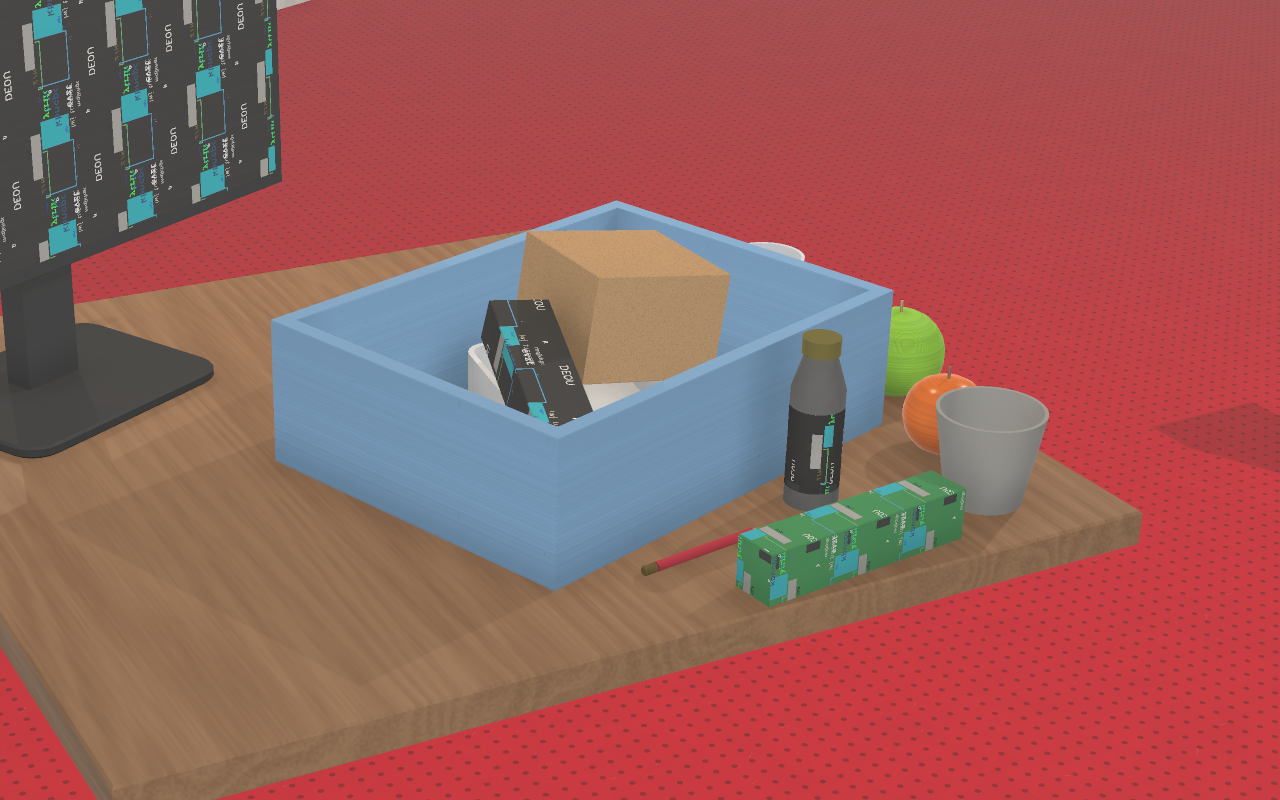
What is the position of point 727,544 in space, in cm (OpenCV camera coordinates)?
(6.5, 10.7, 168.9)

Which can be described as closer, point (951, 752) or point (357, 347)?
point (357, 347)

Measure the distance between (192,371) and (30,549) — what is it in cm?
31.1

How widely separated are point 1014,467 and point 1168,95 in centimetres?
349.5

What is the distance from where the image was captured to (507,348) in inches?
68.62

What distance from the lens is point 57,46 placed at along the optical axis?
1.796 m

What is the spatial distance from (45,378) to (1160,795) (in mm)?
1324

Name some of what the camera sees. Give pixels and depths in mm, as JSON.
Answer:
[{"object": "bottle", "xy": [815, 423], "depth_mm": 1720}, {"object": "pen", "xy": [692, 553], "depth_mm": 1669}]

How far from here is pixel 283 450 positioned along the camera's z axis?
70.40 inches

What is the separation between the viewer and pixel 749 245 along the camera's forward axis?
1936 millimetres

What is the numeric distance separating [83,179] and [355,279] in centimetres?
35.9

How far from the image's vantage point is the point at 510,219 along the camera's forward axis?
4156 mm

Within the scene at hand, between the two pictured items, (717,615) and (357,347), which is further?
(357,347)

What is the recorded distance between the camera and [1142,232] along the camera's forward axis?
4214mm

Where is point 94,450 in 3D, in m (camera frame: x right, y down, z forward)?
(-0.431, 0.040, 1.804)

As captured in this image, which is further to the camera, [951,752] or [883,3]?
[883,3]

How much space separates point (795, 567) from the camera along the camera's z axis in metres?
1.614

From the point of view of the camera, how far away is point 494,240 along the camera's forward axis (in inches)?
89.32
